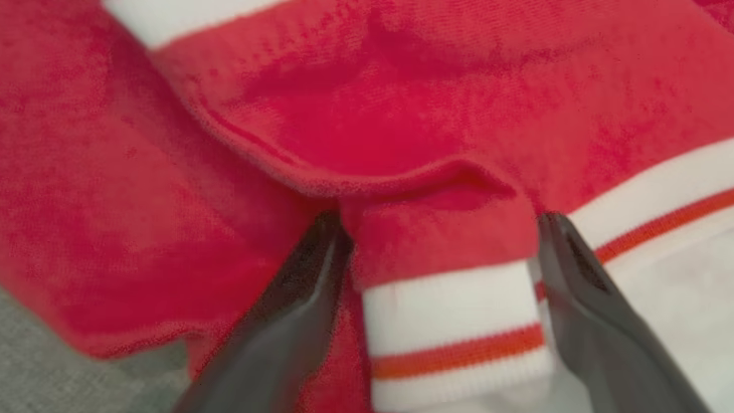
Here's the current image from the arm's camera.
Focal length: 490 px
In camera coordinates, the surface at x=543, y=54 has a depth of 0.095 meters.
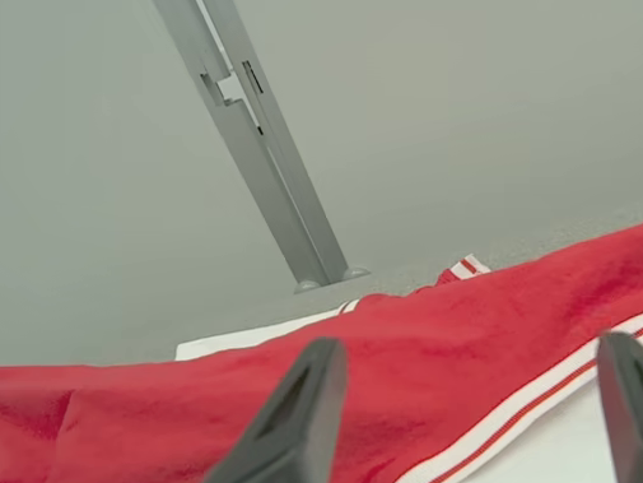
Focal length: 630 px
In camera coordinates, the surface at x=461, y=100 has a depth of 0.674 meters.
